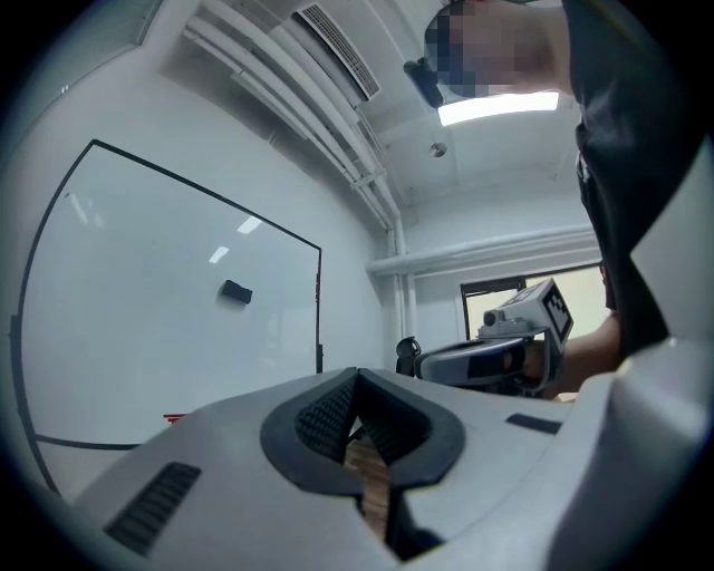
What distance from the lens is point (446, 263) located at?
6.408 feet

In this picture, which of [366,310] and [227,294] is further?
[366,310]

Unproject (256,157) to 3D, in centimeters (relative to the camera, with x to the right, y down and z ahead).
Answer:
(-77.1, -97.4, 98.4)

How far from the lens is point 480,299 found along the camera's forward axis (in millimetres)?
2057

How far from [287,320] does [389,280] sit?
2.089 metres

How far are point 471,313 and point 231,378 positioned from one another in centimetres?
258.4

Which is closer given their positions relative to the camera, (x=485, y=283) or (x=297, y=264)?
(x=297, y=264)

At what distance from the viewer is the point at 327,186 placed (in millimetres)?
1758

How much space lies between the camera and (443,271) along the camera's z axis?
88.18 inches

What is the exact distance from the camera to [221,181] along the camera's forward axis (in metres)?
0.773

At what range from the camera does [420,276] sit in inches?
93.43

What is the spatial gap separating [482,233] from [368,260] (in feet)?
5.397

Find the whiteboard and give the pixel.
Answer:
(169, 311)

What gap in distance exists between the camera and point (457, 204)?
2.169 metres

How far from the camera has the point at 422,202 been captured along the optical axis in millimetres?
2426

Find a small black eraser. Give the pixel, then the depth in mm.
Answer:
(235, 292), 551 mm

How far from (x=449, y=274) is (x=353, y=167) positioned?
1.835m

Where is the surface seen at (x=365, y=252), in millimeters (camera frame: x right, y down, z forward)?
(113, -467, 2359)

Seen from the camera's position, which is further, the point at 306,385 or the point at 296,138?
the point at 296,138
